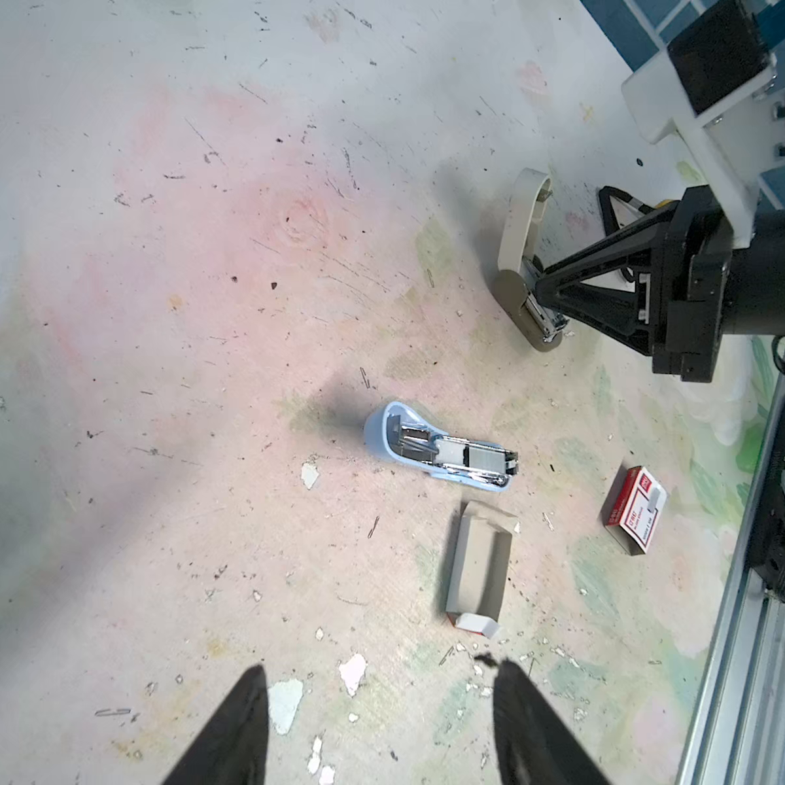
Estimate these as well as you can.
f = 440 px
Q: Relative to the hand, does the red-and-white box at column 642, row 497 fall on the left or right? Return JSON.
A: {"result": "right"}
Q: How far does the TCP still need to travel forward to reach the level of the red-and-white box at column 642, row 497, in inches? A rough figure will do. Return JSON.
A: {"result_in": 8}
